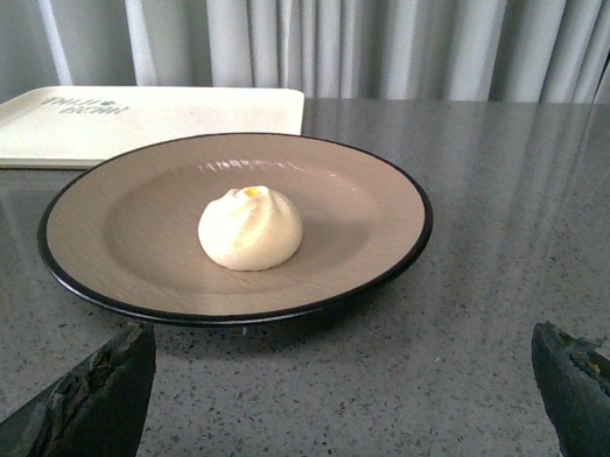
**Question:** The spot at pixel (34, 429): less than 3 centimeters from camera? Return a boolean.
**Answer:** False

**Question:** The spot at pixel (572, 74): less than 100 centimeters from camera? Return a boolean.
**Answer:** True

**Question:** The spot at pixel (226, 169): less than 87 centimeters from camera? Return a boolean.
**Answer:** True

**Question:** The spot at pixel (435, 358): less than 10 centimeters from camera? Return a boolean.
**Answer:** False

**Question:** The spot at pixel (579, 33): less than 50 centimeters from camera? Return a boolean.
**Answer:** False

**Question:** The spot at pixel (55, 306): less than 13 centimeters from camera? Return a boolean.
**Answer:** False

